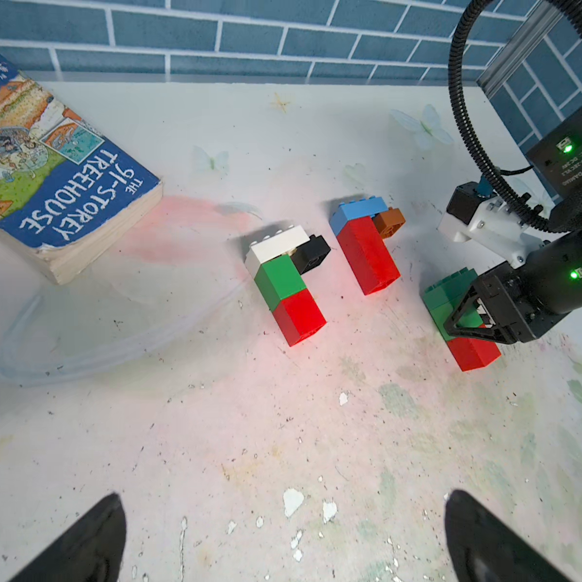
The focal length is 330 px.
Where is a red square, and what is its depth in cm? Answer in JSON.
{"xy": [300, 318], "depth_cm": 30.9}
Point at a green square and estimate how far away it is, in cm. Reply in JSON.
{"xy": [277, 280], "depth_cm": 31.6}
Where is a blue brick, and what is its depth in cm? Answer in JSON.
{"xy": [242, 37], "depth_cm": 42.1}
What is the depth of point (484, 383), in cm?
39.2
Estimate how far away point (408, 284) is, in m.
0.407
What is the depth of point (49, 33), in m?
0.343
